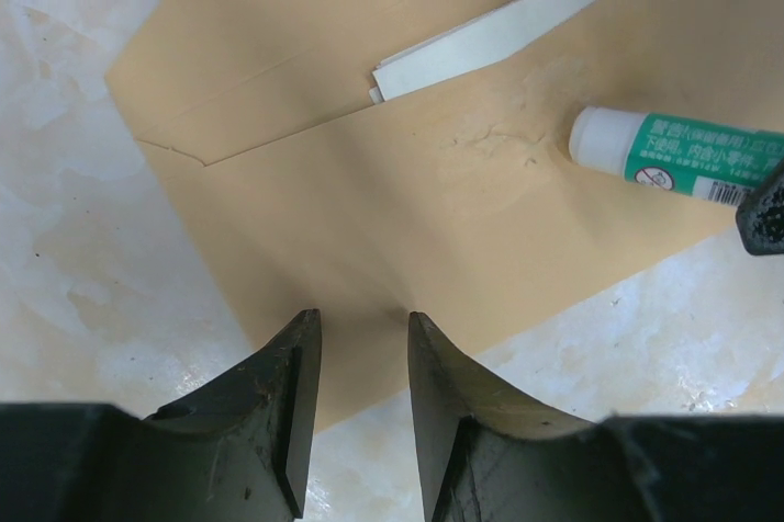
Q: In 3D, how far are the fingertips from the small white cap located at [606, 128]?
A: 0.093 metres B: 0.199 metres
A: A
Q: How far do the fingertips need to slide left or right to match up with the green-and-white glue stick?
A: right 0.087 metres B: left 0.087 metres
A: A
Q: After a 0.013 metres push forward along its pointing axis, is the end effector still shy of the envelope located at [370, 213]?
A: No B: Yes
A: B
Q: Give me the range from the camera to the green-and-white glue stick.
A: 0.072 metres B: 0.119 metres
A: B
